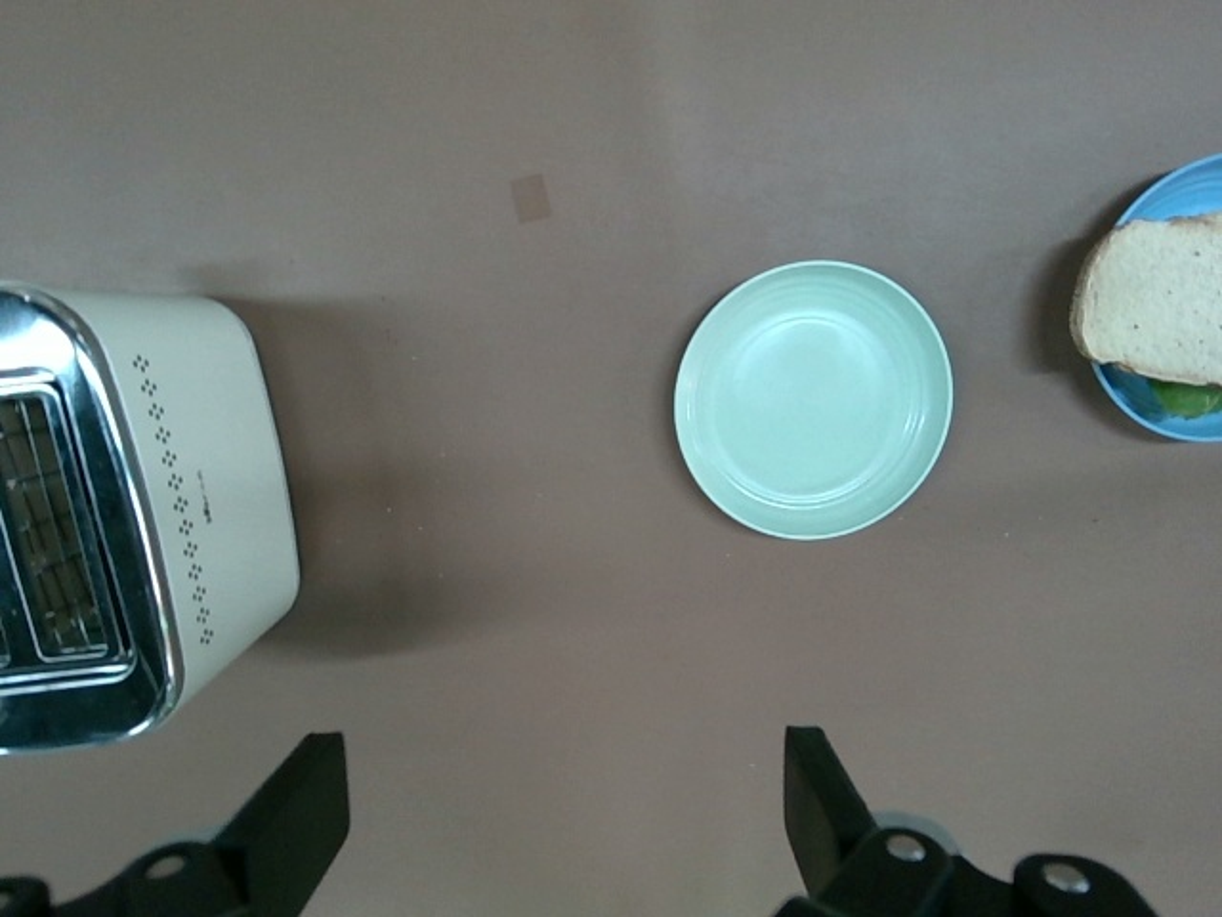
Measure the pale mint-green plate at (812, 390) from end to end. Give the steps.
Actual size ≈ 19.9 cm
Edges: (813, 262), (813, 537)
Size in the image = 537 − 262 = 275 px
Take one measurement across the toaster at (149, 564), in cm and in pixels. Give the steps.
Actual size ≈ 24.7 cm
Edges: (149, 297), (149, 728)
Size in the image = 728 − 297 = 431 px
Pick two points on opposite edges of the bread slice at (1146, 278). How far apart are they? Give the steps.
Actual size ≈ 10.3 cm
Edges: (1146, 222), (1146, 375)
Size in the image = 375 − 222 = 153 px
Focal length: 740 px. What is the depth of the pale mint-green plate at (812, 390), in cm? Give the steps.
Distance = focal length × actual size ÷ size in the image = 740 × 19.9 ÷ 275 = 53.5 cm
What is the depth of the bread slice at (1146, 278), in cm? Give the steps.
Distance = focal length × actual size ÷ size in the image = 740 × 10.3 ÷ 153 = 49.8 cm
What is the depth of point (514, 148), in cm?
51.3
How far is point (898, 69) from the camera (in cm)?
50.6
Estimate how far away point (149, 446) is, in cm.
39.0
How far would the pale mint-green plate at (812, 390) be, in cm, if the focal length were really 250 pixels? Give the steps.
Distance = focal length × actual size ÷ size in the image = 250 × 19.9 ÷ 275 = 18.1 cm
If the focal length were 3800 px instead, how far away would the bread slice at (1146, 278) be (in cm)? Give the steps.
Distance = focal length × actual size ÷ size in the image = 3800 × 10.3 ÷ 153 = 255.8 cm
